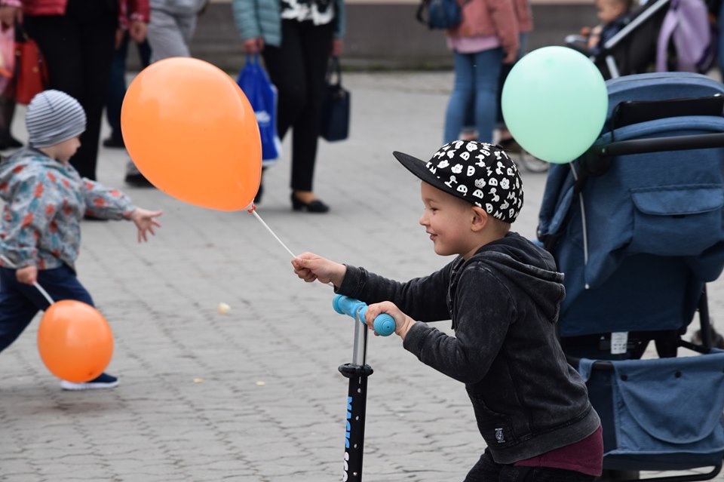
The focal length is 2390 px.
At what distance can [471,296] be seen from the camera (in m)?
5.85

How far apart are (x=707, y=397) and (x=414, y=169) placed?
2.14 m

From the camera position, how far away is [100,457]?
8815 millimetres

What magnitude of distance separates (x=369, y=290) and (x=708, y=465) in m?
1.64

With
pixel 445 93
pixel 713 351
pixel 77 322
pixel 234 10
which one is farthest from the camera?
pixel 445 93

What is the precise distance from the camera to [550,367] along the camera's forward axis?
6.00m

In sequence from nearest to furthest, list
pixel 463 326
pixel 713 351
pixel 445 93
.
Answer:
pixel 463 326, pixel 713 351, pixel 445 93

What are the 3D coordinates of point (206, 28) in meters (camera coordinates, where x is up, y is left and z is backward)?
(2.73, 2.00, -30.74)

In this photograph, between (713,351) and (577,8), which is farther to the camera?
(577,8)

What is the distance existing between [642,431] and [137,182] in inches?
425

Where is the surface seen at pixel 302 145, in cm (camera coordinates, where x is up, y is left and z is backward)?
(67, 41, -1666)

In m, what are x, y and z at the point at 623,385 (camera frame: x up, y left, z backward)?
(-0.46, -0.83, -7.65)

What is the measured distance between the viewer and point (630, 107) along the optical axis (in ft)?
25.5

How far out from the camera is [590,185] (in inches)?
309

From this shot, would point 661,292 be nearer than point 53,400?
Yes

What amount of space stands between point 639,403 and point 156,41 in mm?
9998

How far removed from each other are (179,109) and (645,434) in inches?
80.7

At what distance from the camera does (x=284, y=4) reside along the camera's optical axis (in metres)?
15.7

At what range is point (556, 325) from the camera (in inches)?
321

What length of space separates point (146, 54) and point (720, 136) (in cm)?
1252

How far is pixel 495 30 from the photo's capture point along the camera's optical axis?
59.0 ft

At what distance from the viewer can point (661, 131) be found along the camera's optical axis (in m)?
7.66
